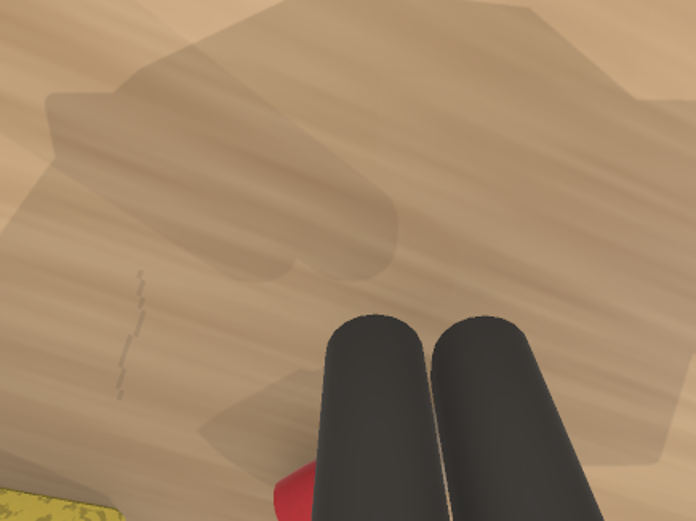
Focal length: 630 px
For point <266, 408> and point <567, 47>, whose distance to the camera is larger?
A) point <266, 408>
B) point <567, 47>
A)
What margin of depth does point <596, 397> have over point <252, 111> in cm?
2.4 centimeters.
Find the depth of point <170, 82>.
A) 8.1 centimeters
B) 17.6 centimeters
A)
